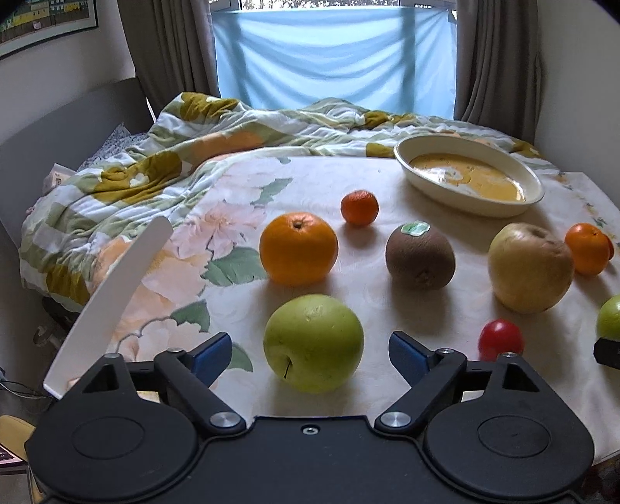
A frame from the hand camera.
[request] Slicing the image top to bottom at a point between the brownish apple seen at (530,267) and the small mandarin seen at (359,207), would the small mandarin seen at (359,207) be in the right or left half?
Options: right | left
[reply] left
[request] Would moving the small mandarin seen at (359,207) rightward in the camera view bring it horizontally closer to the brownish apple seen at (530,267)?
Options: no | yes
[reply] yes
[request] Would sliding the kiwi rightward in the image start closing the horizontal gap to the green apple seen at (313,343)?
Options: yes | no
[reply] no
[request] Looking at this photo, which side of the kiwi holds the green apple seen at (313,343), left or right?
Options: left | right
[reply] left
